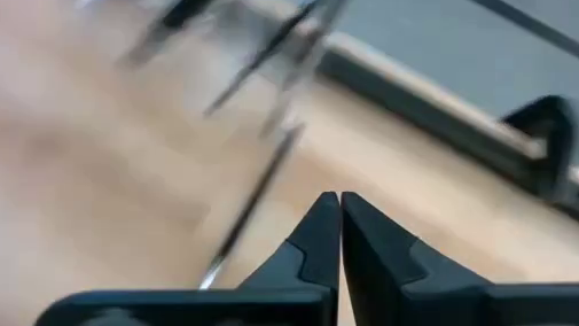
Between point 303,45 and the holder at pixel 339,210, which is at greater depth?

point 303,45

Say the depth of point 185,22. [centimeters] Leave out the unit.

27.2

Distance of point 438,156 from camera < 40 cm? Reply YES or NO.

YES

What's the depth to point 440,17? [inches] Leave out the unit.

40.2

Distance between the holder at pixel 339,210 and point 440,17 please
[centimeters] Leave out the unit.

110.4

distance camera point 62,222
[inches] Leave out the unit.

9.1

